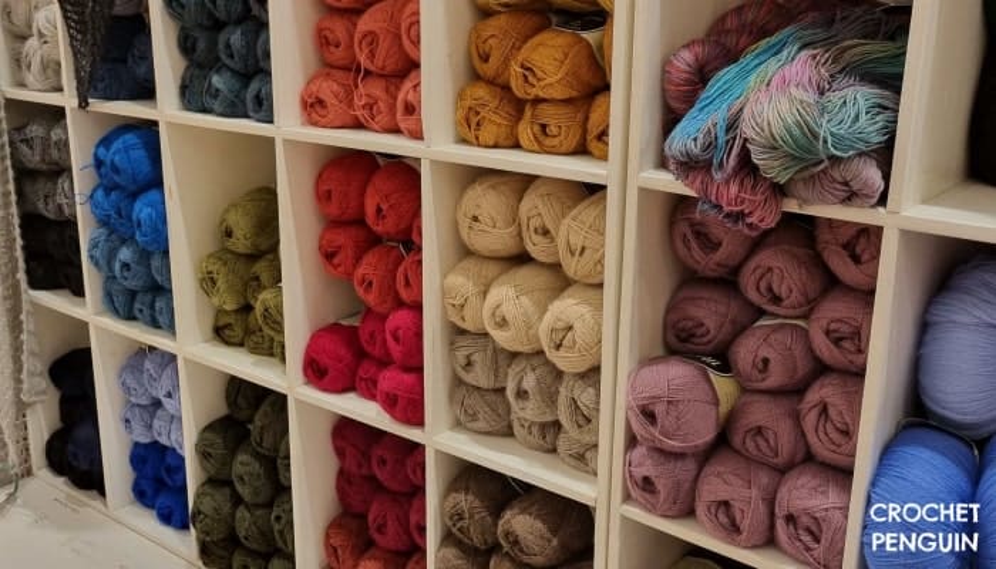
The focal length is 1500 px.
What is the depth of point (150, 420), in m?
1.82
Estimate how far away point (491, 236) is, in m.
1.39
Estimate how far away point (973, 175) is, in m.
1.23
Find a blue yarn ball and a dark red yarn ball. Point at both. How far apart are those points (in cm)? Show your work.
Blue yarn ball: at (137, 160), depth ≈ 165.0 cm
Dark red yarn ball: at (333, 357), depth ≈ 153.8 cm
Difference in the image plane ≈ 31.1 cm
Depth difference = 165.0 − 153.8 = 11.2 cm
Total distance = √(difference in the image plane² + depth difference²) = √(31.1² + 11.2²) = 33.1 cm
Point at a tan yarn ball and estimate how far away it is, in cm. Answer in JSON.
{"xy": [584, 241], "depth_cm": 131.4}
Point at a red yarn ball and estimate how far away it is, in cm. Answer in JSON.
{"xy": [393, 201], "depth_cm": 145.7}
